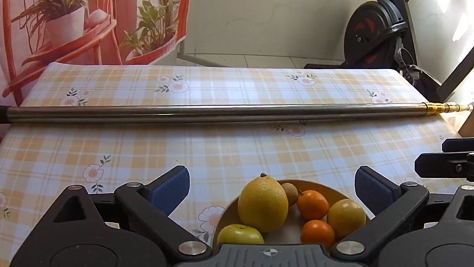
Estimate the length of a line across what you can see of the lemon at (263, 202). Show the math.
Real size ≈ 5.5 cm
Endpoints: (240, 192), (287, 214)
Apparent size = √((287 - 240)² + (214 - 192)²) = 52 px
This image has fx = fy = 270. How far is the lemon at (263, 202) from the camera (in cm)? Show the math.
Depth = focal length · real size / apparent size = 270 · 5.5 / 52 = 28.6 cm
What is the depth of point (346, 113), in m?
0.484
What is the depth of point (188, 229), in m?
0.277
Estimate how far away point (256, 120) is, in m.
0.435
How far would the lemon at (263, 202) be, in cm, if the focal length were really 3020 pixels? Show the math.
Depth = focal length · real size / apparent size = 3020 · 5.5 / 52 = 319.4 cm
